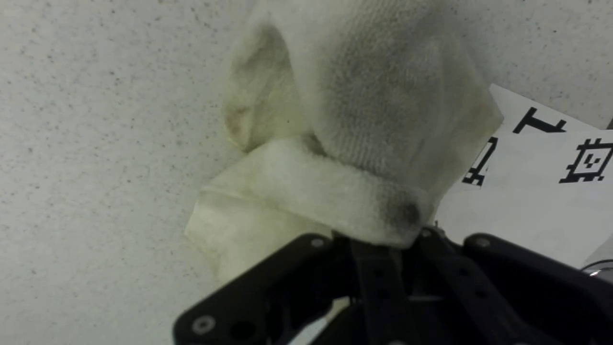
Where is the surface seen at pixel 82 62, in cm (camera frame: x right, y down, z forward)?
(-12.1, -5.9, 18.9)

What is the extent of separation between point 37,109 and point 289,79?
0.146 m

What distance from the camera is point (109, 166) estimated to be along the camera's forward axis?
0.737ft

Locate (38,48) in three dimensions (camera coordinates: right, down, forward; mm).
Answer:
(-140, -65, 182)

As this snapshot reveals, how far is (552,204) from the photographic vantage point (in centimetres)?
30.2

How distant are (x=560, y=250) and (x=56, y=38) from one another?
1.412 feet

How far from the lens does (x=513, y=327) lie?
75 millimetres

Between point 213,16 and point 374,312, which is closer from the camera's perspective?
point 374,312

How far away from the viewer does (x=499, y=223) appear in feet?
1.002

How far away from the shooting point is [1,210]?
23.3 centimetres

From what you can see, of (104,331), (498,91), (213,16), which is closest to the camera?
(213,16)

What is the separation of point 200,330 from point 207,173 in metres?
0.164

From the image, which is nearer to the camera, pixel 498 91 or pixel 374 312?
pixel 374 312

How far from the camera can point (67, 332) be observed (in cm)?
31.2

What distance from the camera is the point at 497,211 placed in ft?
0.974

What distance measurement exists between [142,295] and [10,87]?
185mm

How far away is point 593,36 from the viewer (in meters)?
0.221

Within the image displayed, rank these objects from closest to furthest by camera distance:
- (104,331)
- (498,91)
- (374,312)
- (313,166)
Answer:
1. (374,312)
2. (313,166)
3. (498,91)
4. (104,331)

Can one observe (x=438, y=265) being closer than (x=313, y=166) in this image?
Yes

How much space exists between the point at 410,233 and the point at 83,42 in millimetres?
187

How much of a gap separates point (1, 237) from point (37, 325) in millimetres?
105

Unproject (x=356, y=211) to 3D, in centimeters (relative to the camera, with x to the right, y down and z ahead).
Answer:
(1.8, 1.4, 13.4)

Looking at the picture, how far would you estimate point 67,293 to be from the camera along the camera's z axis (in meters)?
0.284
